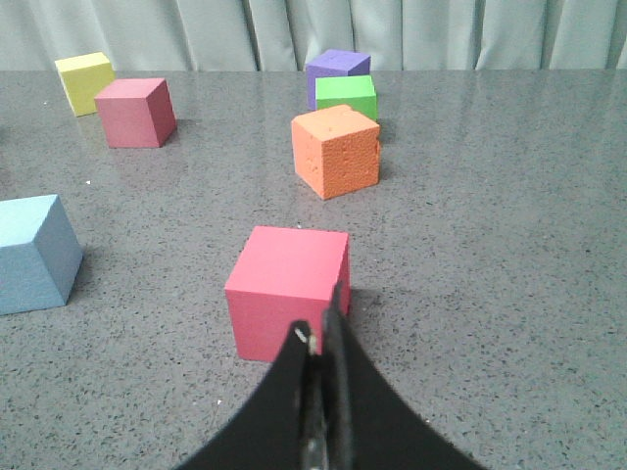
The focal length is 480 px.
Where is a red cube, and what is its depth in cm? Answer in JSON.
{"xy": [135, 112], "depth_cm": 52.9}
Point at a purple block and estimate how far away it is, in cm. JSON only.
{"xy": [336, 63], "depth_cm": 57.8}
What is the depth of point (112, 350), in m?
0.32
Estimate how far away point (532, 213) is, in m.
0.41
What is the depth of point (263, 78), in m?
0.73
